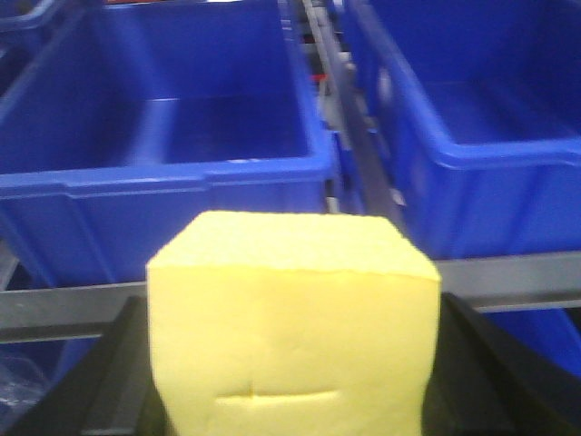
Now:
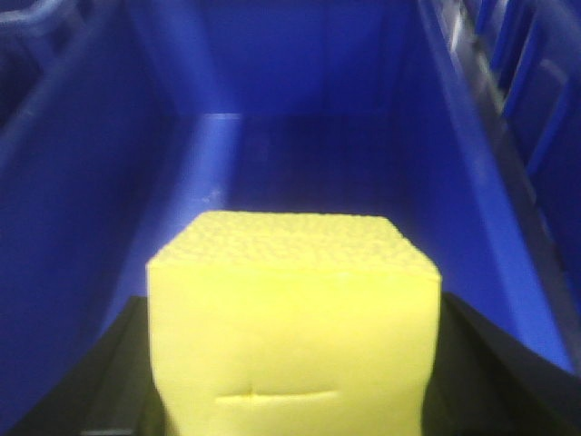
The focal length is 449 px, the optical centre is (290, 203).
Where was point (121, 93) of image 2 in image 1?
[84, 75]
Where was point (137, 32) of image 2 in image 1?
[95, 36]
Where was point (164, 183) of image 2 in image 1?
[118, 145]
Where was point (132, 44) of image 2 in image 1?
[91, 44]
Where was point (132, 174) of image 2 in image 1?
[94, 136]
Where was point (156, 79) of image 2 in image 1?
[111, 72]
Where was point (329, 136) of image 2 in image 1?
[245, 110]
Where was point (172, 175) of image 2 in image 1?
[125, 140]
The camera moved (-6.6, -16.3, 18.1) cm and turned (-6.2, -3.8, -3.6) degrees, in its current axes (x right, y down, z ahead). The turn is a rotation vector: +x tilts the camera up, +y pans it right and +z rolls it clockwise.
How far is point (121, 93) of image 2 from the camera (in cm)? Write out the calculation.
Match in image 1: (84, 75)
Lens distortion: small
Corrected for the turn = (84, 75) rotated by (6.2, 3.8, 3.6) degrees = (122, 13)
Disparity in y = 13 - 93 = -80 px
Pixels from centre = 13 - 203 = -190 px
Depth = (focal length · move down - pixels from centre · move ahead) / disparity = (449 · (-16.3) - (-190) · 18.1) / (-80) = (-7318.7 - (-3439)) / (-80) = -3879.7 / (-80) = 48.5 cm
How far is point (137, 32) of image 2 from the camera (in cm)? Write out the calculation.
Match in image 1: (95, 36)
Lens distortion: small
Corrected for the turn = (95, 36) rotated by (6.2, 3.8, 3.6) degrees = (133, -28)
Disparity in y = -28 - 32 = -60 px
Pixels from centre = -28 - 203 = -231 px
Depth = (focal length · move down - pixels from centre · move ahead) / disparity = (449 · (-16.3) - (-231) · 18.1) / (-60) = (-7318.7 - (-4181.1)) / (-60) = -3137.6 / (-60) = 52.3 cm
